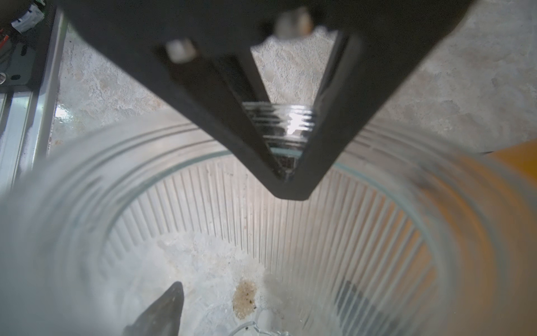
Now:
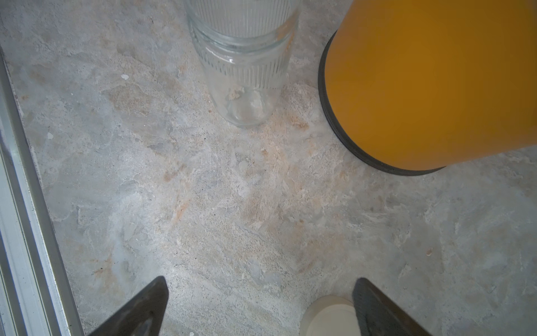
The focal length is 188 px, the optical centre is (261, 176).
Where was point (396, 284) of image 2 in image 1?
out of view
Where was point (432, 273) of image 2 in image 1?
out of view
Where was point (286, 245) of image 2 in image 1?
out of view
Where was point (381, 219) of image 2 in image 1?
out of view
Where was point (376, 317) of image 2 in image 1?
on the gripper
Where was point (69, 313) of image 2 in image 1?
out of view
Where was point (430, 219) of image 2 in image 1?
out of view
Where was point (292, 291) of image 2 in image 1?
out of view
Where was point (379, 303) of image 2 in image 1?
on the gripper
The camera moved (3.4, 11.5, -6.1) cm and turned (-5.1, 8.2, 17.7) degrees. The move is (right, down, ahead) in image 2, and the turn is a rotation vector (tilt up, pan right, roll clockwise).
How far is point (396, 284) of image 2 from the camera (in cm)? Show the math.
Same point in image 1: out of view, so can't triangulate
Depth ≈ 23.7 cm
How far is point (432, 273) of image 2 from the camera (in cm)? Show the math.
Same point in image 1: out of view, so can't triangulate
Depth ≈ 24.3 cm
